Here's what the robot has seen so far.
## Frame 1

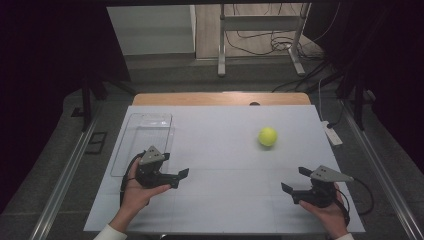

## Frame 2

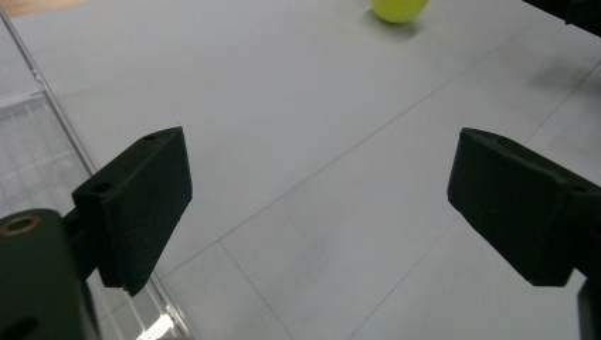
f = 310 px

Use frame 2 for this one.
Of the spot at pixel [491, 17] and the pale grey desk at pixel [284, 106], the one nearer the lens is the pale grey desk at pixel [284, 106].
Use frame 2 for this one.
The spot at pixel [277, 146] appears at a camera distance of 0.233 meters.
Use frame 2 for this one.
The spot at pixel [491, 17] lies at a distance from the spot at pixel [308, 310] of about 0.457 meters.
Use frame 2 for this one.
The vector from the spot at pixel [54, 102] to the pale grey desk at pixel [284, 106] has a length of 0.175 meters.
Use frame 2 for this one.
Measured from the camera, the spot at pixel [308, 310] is 0.170 meters away.
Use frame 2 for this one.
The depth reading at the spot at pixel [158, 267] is 0.171 meters.
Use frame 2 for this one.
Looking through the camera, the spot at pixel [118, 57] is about 0.268 meters away.
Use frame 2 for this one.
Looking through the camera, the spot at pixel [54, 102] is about 0.230 meters away.
